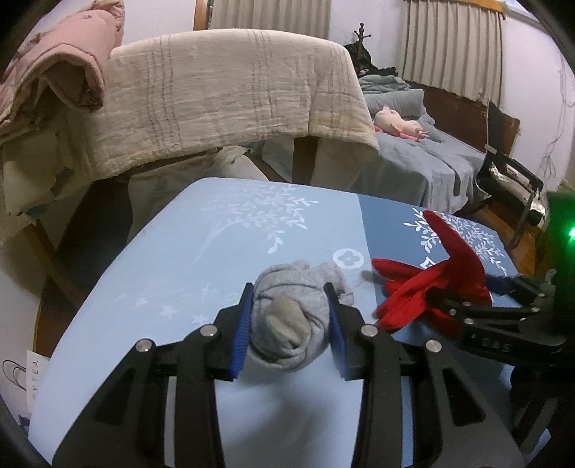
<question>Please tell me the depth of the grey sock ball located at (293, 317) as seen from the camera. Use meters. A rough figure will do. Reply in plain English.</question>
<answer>The grey sock ball located at (293, 317) sits 0.10 m from the camera.</answer>
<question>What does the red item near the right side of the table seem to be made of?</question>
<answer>It seems to be made of soft fabric.</answer>
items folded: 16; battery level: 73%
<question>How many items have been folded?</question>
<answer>16 items</answer>
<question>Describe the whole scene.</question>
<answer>A black gripper with purple-blue pads is over a blue table, lined up with a bundled greyish-white cloth item. A crumpled red item lies on the table to the right, beside another black gripper. Behind the table are a cream cloth draped over a piece of furniture, a bed with grey bedding and pale curtains.</answer>
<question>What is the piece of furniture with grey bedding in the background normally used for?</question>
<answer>Sleeping or resting</answer>
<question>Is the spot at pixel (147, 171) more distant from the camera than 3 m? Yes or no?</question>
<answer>No</answer>
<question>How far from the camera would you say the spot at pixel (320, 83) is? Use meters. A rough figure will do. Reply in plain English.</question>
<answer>The estimated depth of the spot at pixel (320, 83) from the camera is 0.44 m.</answer>
